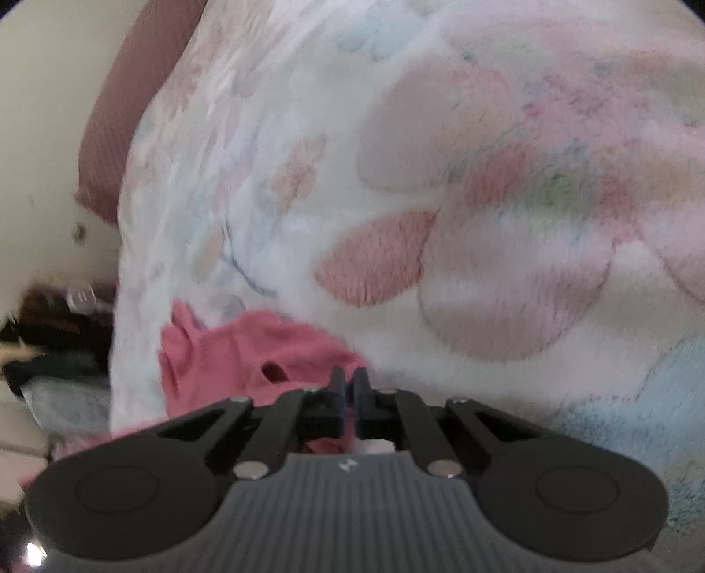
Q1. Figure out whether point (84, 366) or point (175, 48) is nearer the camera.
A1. point (175, 48)

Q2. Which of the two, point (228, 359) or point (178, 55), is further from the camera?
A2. point (178, 55)

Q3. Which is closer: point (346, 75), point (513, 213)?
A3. point (513, 213)

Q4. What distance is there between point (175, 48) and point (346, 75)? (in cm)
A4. 153.3 centimetres

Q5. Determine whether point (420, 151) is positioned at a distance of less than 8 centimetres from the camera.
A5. no

